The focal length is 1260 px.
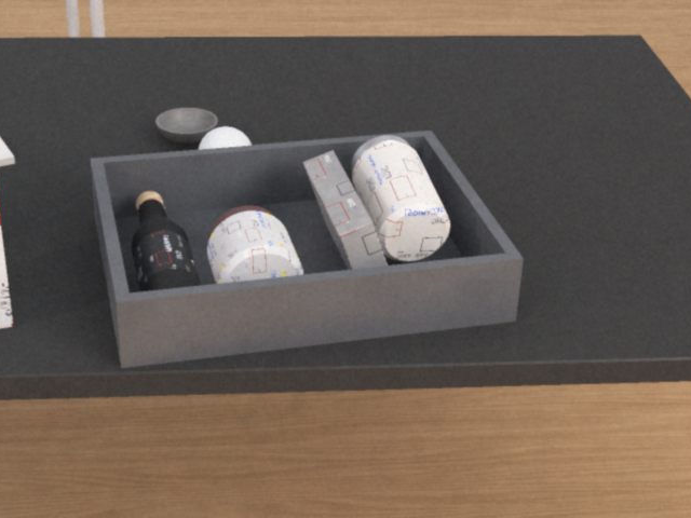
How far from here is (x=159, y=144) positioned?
161.0 cm

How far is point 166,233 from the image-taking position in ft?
4.24

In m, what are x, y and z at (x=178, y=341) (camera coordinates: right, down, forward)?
(-0.159, 0.079, 1.197)

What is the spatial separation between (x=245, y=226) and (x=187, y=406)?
96.9 centimetres

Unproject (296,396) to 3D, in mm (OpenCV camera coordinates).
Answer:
(-86, 241, 2202)

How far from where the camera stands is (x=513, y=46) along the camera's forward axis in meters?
1.94

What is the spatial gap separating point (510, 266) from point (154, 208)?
393mm

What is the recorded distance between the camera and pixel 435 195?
1.33 metres

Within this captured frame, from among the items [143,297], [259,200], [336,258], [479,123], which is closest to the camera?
[143,297]

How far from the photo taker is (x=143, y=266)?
126.0cm

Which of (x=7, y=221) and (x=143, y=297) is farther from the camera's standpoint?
(x=7, y=221)

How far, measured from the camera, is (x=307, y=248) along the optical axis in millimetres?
1392

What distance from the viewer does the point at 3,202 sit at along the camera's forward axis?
4.808ft

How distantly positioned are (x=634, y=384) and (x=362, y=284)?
1.18 m

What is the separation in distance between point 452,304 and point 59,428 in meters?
1.06

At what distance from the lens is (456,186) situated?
1386 millimetres

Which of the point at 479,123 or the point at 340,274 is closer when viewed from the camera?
the point at 340,274

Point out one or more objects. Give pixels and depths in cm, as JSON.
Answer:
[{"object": "jar", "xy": [400, 199], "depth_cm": 130.5}, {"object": "bowl", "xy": [186, 124], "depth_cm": 164.6}]
